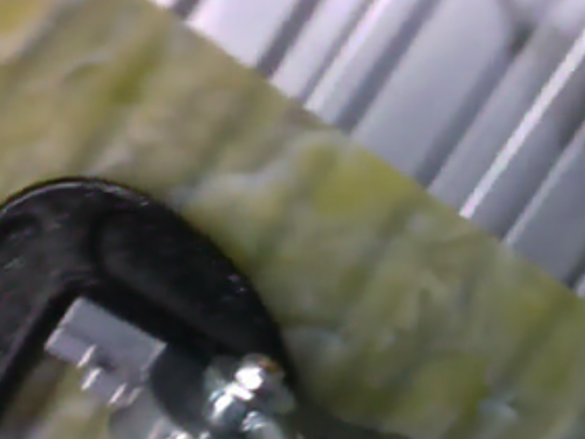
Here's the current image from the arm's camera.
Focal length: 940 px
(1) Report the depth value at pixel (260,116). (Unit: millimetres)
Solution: About 385 mm.
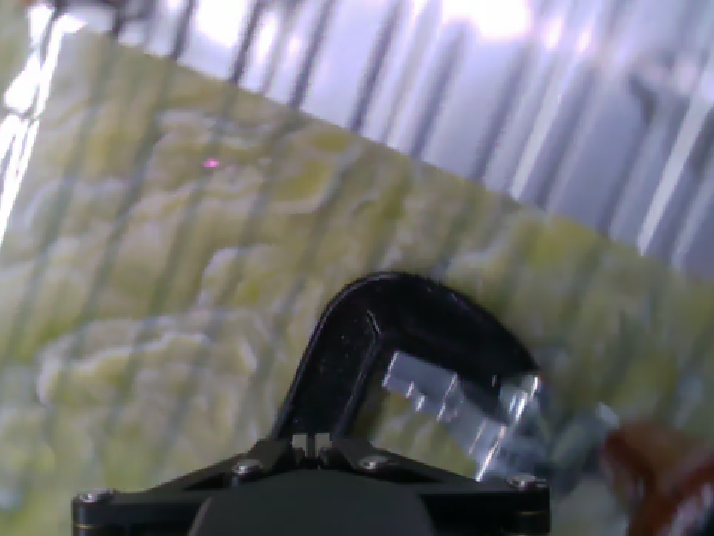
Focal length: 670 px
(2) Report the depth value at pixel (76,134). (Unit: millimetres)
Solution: About 404 mm.
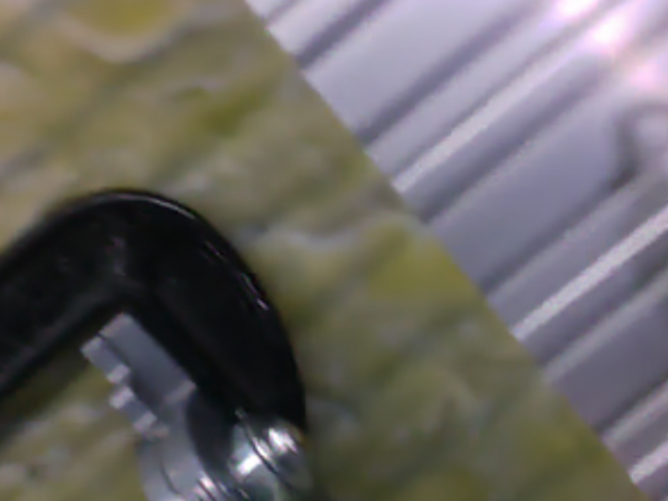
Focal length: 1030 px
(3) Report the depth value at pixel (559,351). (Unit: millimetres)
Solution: About 413 mm.
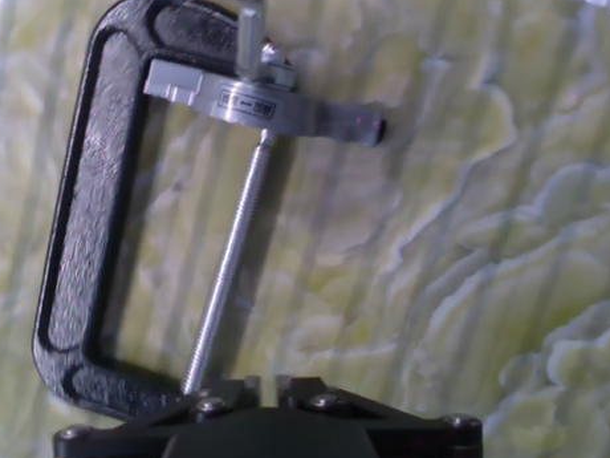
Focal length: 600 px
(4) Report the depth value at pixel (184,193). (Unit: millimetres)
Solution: About 401 mm.
